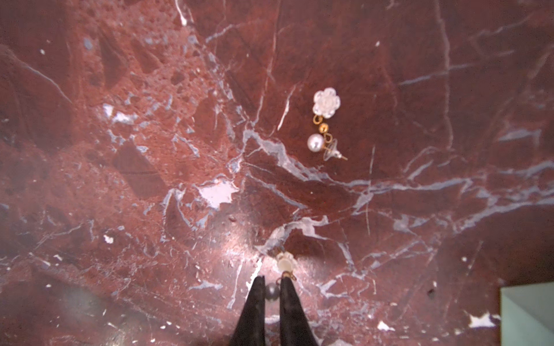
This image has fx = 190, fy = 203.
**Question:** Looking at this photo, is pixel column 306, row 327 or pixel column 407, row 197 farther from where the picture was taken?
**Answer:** Pixel column 407, row 197 sits farther back.

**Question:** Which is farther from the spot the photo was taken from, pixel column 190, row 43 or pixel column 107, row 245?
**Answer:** Pixel column 107, row 245 lies farther out.

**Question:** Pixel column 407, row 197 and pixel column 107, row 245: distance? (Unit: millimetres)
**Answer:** My estimate is 175 millimetres.

